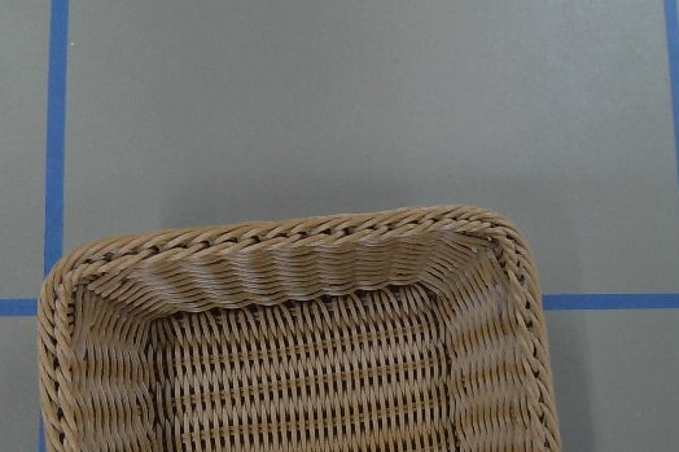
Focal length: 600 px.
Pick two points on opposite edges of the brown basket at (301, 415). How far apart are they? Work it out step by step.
Physical size ≈ 24.6 cm
Edges: (48, 449), (553, 409)
Apparent size = √((553 - 48)² + (449 - 409)²) = 507 px
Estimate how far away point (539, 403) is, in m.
0.31
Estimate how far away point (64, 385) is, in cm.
28.3
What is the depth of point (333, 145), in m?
0.38
